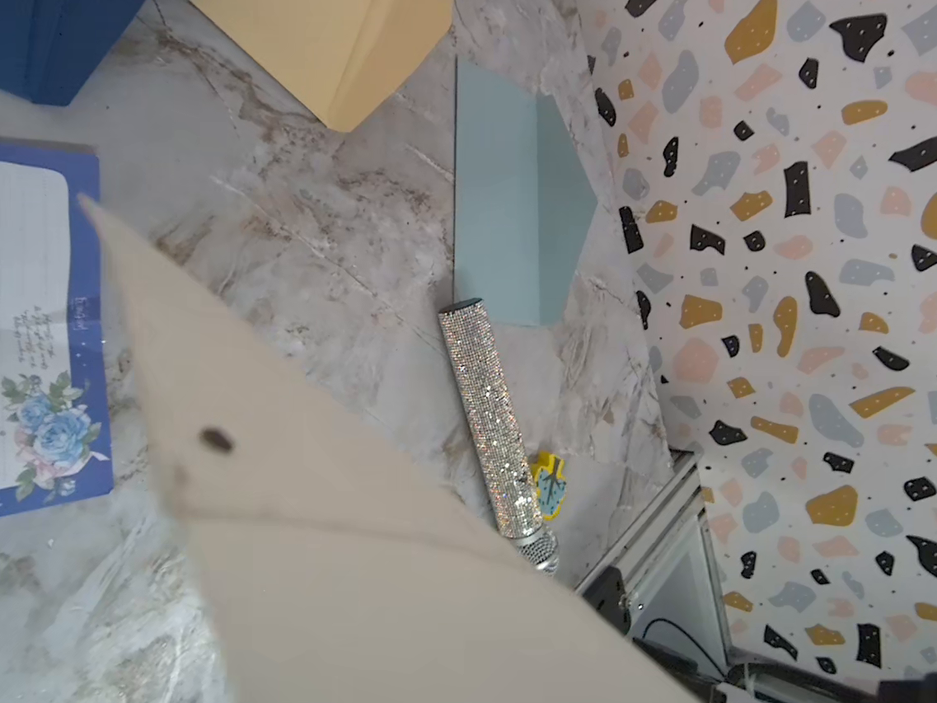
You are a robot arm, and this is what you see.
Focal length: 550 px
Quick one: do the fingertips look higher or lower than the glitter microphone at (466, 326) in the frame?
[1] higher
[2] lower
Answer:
[2] lower
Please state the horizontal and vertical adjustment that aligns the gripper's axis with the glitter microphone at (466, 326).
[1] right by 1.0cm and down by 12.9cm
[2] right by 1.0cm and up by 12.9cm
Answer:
[1] right by 1.0cm and down by 12.9cm
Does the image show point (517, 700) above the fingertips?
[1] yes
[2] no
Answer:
[2] no
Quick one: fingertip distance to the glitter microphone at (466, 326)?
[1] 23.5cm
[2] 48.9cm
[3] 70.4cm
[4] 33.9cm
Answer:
[4] 33.9cm
